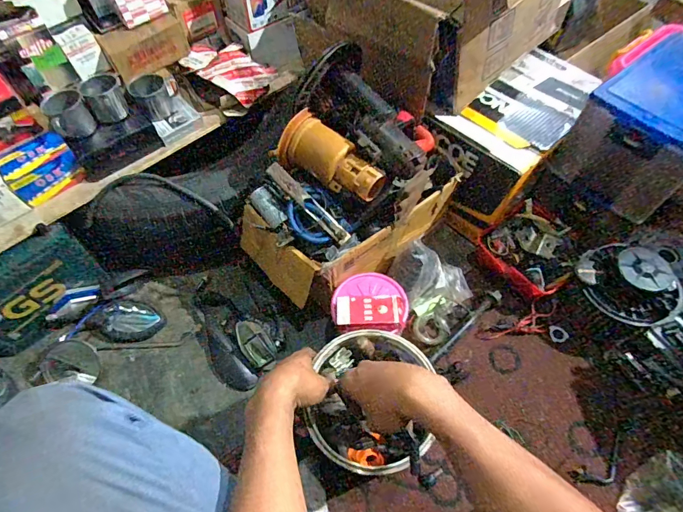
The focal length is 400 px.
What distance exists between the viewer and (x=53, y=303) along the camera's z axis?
0.727 m

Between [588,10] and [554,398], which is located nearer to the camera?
[554,398]

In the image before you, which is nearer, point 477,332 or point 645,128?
point 645,128

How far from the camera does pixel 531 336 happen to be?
2.519 ft

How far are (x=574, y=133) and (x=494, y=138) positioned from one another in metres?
0.139

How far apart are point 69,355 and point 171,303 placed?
202 millimetres

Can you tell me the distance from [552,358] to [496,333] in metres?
0.108

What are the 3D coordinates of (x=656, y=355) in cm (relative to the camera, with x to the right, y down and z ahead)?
(53.4, 16.9, 71.2)

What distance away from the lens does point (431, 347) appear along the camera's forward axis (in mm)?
729

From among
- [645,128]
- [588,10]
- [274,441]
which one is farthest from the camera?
[588,10]

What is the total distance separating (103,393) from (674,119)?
2.675 ft

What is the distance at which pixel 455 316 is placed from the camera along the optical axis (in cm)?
78.9

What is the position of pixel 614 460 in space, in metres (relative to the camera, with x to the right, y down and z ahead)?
(0.437, 0.330, 0.668)

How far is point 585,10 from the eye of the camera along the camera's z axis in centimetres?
102.9

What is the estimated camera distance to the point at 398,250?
2.457ft

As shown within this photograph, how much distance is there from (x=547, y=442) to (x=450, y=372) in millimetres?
188

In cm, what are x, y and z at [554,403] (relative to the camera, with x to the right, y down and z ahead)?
(37.3, 26.0, 72.3)

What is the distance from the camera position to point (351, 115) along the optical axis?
0.622 metres

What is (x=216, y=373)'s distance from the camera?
2.395 ft

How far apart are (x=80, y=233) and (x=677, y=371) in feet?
3.511

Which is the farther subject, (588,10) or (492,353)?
(588,10)

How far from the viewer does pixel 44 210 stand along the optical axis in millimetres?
662

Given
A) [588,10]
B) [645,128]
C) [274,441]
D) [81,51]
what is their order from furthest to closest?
[588,10] → [81,51] → [645,128] → [274,441]
